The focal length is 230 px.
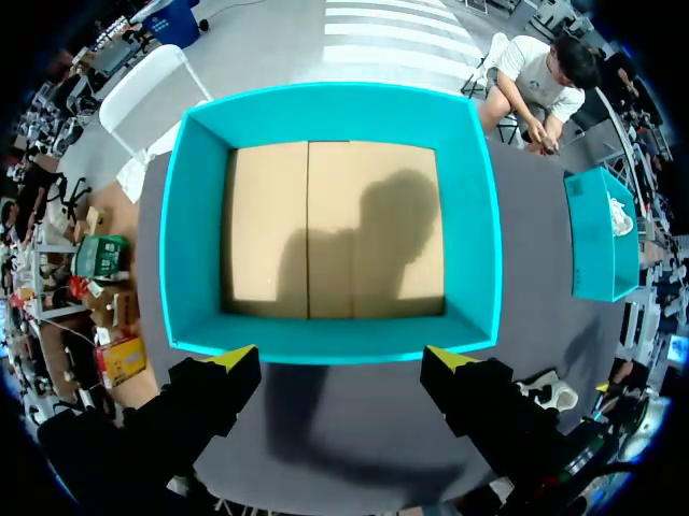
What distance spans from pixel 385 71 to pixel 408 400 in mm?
1732

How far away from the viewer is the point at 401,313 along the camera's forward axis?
0.333m

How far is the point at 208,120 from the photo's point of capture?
0.229m

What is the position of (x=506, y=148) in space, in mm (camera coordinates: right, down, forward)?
(344, -240, 340)

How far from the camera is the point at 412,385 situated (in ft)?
1.117

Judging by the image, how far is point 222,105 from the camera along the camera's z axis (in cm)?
20.7

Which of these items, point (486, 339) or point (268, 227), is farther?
point (268, 227)

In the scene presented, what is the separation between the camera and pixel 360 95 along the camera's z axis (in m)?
0.215

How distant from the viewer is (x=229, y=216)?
12.97 inches

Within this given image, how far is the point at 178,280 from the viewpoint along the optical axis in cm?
22.2

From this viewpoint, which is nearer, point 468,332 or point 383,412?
point 468,332

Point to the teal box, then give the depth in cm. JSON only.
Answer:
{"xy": [195, 247], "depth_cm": 26.0}

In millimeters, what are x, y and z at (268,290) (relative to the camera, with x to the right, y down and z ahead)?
(-112, 42, 331)

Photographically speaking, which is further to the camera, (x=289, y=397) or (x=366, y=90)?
(x=289, y=397)

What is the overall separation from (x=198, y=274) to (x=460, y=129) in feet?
1.330

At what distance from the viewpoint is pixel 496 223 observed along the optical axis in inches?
7.89

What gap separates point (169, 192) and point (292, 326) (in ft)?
0.765

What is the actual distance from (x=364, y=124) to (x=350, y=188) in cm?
10.2
